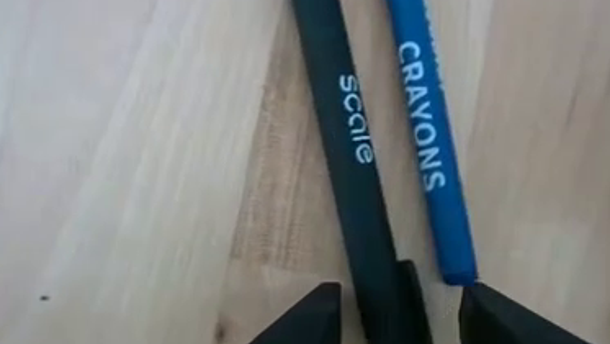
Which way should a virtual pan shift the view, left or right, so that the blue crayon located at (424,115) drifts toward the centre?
right
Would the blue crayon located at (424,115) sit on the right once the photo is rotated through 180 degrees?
no
